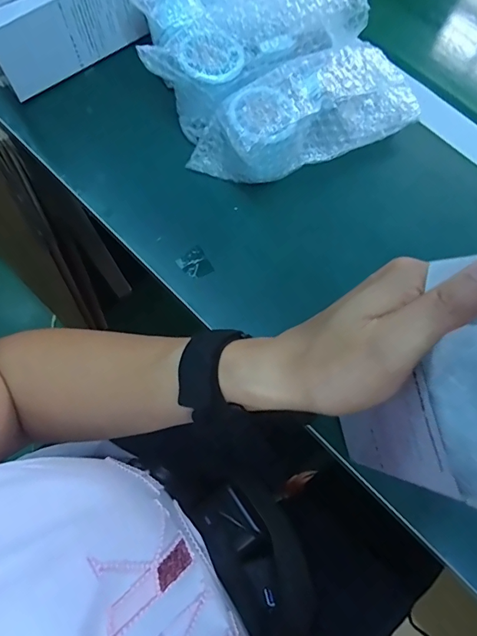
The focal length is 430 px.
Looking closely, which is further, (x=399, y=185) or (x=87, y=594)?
(x=399, y=185)

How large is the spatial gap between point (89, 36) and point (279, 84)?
0.20 meters

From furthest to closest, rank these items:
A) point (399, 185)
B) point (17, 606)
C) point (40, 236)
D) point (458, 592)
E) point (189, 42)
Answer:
point (458, 592) → point (40, 236) → point (399, 185) → point (189, 42) → point (17, 606)

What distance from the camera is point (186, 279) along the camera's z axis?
0.38 m

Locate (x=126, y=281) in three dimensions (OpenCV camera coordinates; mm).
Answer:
(-187, -61, 715)

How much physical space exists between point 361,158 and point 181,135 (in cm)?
17.4

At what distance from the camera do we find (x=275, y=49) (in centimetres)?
37.5

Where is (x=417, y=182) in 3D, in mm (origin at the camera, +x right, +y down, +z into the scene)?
(167, -127, 401)

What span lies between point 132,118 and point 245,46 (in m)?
0.13

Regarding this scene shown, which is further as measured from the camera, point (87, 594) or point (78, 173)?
point (78, 173)

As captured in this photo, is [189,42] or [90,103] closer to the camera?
[189,42]

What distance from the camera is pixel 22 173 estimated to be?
0.47 meters

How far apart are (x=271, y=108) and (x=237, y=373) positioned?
23.5 centimetres

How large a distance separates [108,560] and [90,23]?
1.479ft

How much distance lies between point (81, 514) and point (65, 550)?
0.02m

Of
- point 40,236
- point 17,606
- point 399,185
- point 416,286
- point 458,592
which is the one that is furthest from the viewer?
point 458,592

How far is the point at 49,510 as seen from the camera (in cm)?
18.2

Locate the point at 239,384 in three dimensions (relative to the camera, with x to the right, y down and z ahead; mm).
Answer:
(0, 35, 223)

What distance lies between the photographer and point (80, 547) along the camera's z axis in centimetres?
17.2

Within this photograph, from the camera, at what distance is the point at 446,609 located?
0.69 metres

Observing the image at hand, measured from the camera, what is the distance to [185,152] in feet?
1.36

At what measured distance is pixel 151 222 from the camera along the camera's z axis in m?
0.40

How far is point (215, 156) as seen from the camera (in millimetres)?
390
